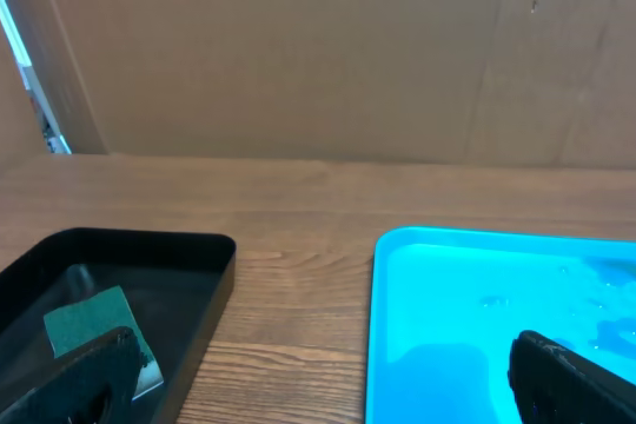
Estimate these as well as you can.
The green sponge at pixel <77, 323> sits 26.4cm from the gripper's fingertips.
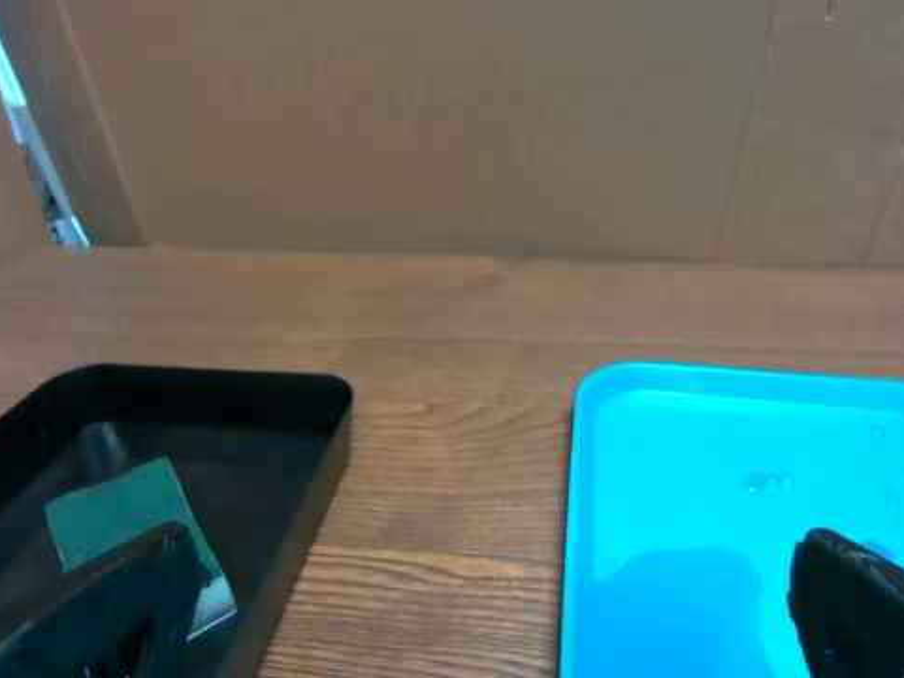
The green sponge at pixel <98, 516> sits 26.4cm from the gripper's fingertips.
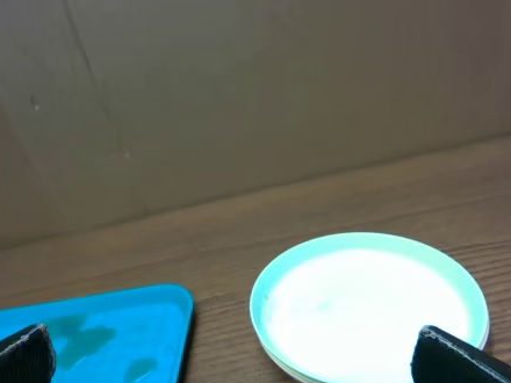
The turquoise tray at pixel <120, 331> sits 33.1cm from the gripper's fingertips.
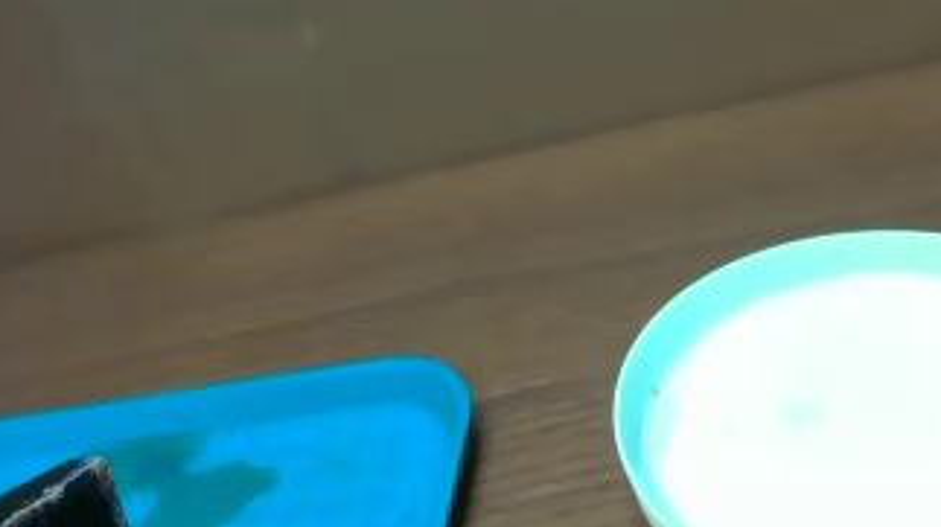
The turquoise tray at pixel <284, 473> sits 33.4cm from the gripper's fingertips.
